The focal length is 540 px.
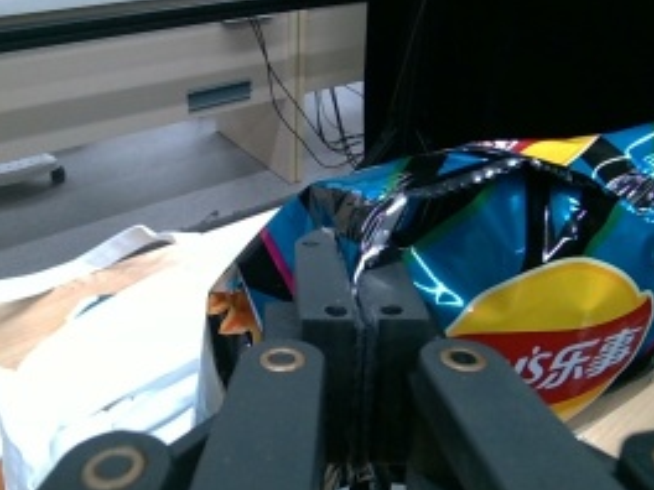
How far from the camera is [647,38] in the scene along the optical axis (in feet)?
3.706

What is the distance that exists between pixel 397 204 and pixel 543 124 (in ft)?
4.579

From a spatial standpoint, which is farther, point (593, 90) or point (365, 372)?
point (593, 90)

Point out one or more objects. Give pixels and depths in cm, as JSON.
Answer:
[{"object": "crumpled foil", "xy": [504, 253], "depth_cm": 12.2}]

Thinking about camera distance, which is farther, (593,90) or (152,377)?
(593,90)

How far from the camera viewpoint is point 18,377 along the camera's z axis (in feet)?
1.109

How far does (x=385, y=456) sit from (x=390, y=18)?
4.883ft

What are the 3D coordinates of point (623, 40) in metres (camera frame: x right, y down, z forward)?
(0.615, -0.427, 1.165)

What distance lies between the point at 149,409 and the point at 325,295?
350 mm

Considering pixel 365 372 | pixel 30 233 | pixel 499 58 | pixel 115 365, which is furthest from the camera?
pixel 30 233

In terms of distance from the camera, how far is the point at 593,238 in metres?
0.129

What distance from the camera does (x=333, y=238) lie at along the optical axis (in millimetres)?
118

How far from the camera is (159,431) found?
1.263 ft

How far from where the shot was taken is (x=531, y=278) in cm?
12.5

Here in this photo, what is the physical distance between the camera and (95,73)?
52.51 inches

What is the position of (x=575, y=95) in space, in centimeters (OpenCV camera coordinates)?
(57.1, -34.6, 128.1)

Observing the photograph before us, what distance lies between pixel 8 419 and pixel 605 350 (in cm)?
32.9

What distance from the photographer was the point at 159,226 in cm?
164.5
